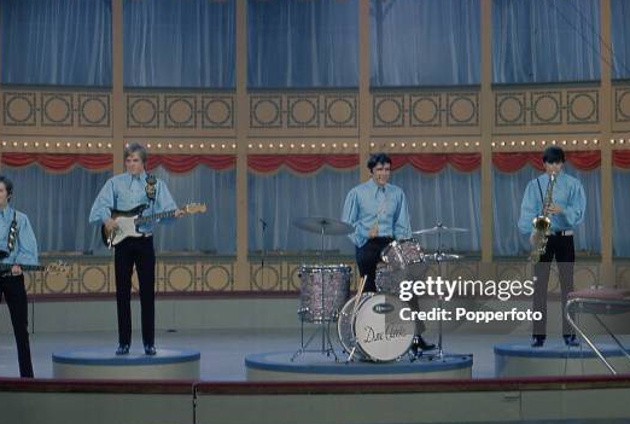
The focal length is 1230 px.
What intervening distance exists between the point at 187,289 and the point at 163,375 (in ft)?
30.6

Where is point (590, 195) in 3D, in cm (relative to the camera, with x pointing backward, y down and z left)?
(-1902, -26, -428)

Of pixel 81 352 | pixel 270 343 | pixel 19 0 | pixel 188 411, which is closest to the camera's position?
pixel 188 411

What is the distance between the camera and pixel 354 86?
20.0 meters

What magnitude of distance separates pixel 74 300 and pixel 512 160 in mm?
7112

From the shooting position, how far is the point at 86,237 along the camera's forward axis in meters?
19.5

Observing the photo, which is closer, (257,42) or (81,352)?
(81,352)

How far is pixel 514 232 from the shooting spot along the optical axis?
19365 mm

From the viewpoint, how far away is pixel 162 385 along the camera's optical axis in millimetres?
8063

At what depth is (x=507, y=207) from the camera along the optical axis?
19.4m

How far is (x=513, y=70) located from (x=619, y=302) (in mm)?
10886

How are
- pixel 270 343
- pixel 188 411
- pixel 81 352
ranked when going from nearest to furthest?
pixel 188 411 < pixel 81 352 < pixel 270 343

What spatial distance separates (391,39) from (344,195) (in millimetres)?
2656

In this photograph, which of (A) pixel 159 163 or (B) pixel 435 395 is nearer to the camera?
(B) pixel 435 395

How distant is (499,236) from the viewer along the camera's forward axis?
19412mm

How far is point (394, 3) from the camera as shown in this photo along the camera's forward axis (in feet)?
65.7

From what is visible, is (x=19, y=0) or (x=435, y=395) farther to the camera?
(x=19, y=0)

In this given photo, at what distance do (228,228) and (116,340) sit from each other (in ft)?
13.8

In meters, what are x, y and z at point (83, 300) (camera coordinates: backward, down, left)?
(-18.04, 1.30, 3.40)

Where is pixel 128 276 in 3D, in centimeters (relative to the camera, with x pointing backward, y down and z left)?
(-1057, 55, 161)

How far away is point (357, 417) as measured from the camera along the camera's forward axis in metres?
8.14

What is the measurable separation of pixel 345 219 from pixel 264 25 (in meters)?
9.52

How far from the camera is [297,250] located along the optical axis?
65.0 feet
